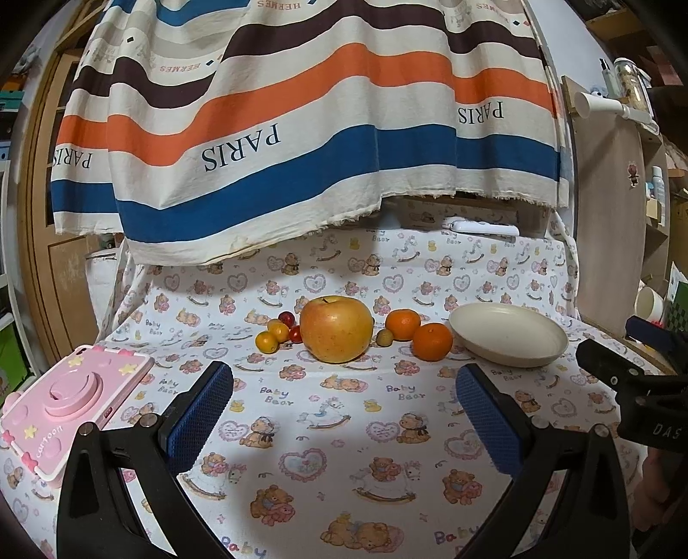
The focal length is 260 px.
Q: quick one: does the large apple move right or left to get to the plate located at (512, 336)?
A: right
Q: is the large apple less than 5 cm across
Answer yes or no.
A: No.
